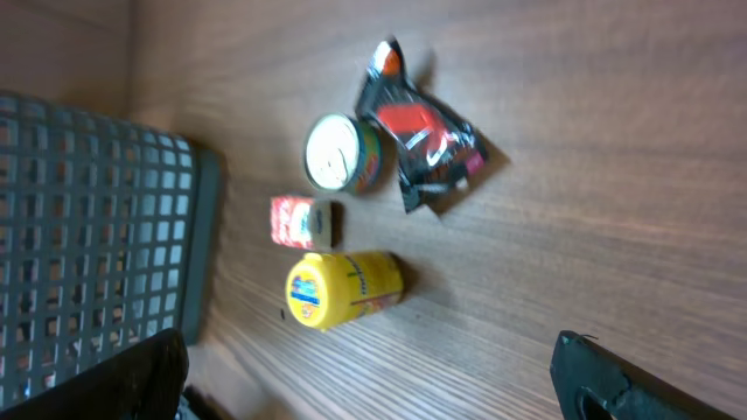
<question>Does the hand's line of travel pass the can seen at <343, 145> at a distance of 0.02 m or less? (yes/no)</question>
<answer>no</answer>
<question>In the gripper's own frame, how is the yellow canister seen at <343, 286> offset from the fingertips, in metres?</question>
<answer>left 0.021 m, then down 0.104 m, then forward 0.168 m</answer>
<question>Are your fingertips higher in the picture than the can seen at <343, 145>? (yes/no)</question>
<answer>no</answer>
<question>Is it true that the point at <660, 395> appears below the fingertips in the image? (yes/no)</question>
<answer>yes</answer>
